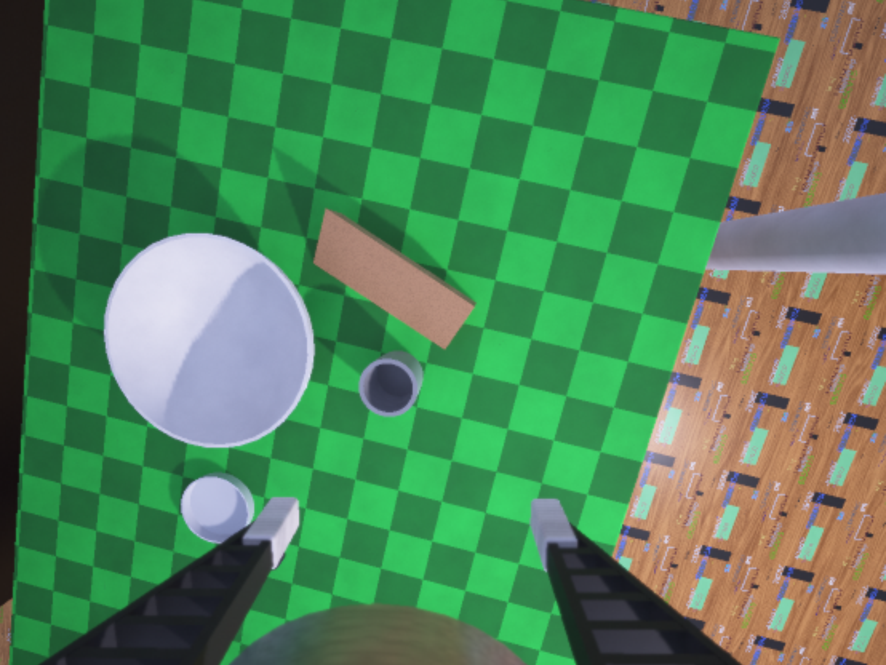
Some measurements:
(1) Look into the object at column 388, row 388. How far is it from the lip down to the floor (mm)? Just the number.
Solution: 43
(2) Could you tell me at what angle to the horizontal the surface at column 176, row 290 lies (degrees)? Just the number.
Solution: 47
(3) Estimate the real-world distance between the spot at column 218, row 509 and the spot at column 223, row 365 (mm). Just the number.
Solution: 143
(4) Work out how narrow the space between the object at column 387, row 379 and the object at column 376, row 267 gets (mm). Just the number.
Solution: 20
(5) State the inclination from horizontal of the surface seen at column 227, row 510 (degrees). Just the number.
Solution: 0
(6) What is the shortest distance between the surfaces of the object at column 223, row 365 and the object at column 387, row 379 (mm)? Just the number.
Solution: 38
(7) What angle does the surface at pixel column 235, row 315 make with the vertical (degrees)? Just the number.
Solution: 90
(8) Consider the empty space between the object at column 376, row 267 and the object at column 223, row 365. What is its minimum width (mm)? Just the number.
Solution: 33
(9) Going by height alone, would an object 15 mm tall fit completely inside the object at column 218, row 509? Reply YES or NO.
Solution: NO
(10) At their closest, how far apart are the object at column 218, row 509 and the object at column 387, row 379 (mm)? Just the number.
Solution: 161
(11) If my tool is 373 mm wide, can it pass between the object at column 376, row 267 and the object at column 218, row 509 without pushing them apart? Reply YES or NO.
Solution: NO
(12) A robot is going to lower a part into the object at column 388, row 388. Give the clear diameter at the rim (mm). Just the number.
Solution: 40
